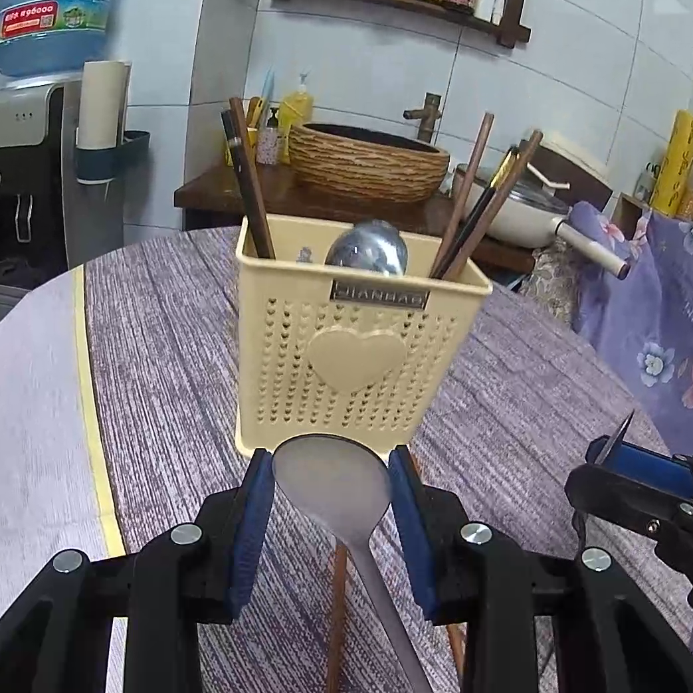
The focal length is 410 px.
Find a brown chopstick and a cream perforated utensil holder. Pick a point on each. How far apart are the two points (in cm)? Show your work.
Brown chopstick: pixel (486, 121), depth ~ 24.7 cm
Cream perforated utensil holder: pixel (346, 352), depth ~ 23.1 cm
Gap across the image ~ 19.8 cm
Depth gap = 24.7 - 23.1 = 1.6 cm
Distance = sqrt(gap across the image**2 + depth gap**2) = sqrt(19.8**2 + 1.6**2) = 19.9 cm
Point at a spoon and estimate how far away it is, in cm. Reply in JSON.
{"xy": [331, 478], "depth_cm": 12.3}
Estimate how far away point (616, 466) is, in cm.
14.5
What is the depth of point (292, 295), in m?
0.205
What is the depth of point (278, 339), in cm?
22.2
